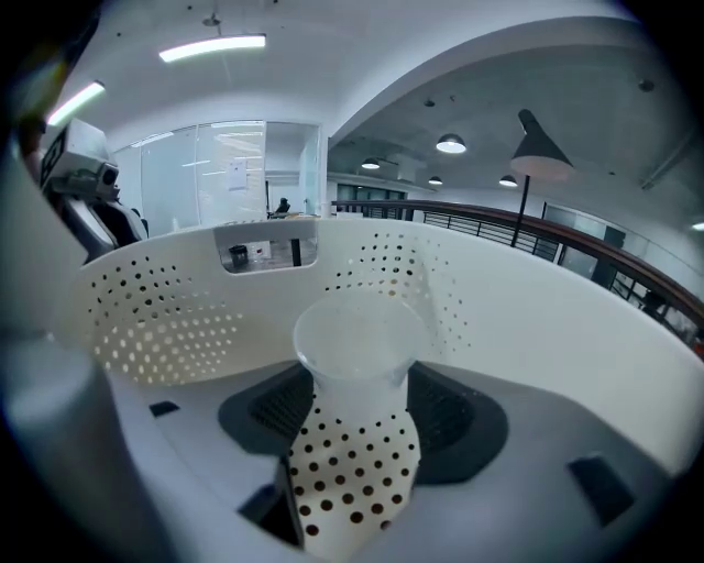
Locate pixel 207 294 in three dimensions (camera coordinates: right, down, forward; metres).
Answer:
(-0.111, 0.010, 0.096)

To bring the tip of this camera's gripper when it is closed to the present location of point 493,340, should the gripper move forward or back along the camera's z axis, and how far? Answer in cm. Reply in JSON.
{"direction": "back", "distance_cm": 2.5}

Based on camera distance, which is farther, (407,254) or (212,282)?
(407,254)

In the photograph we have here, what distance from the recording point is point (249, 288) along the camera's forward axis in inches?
4.30

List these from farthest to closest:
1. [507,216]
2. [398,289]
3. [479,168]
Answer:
[479,168]
[507,216]
[398,289]

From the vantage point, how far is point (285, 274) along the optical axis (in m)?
0.117

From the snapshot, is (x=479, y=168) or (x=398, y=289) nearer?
(x=398, y=289)

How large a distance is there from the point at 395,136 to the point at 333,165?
1914 millimetres

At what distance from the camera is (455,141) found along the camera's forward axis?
6.434ft

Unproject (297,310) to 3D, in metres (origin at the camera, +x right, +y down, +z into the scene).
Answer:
(-0.050, 0.025, 0.129)

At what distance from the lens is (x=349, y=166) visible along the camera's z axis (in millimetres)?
4418

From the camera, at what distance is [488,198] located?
4.142 metres

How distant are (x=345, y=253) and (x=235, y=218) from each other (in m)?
2.975

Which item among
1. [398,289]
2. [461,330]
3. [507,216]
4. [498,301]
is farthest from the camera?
[507,216]

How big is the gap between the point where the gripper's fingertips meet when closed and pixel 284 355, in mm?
72

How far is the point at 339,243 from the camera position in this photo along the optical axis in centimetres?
12.4

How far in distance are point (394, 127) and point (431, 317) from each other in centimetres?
486.9

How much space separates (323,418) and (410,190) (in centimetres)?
668.0

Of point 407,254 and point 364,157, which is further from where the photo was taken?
point 364,157

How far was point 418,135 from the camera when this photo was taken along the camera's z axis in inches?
130.27

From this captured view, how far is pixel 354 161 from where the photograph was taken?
4.366 m

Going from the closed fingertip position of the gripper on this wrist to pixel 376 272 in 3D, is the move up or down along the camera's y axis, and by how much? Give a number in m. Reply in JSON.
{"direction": "up", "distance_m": 0.060}

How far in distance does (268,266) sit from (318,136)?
2344 mm

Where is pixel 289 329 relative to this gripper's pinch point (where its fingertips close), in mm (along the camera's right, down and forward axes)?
(-52, -11, 26)

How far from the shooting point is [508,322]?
0.073 metres

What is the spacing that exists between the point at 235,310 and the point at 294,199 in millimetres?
4495

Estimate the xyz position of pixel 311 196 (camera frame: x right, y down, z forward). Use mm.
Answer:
(-912, -1622, 2943)
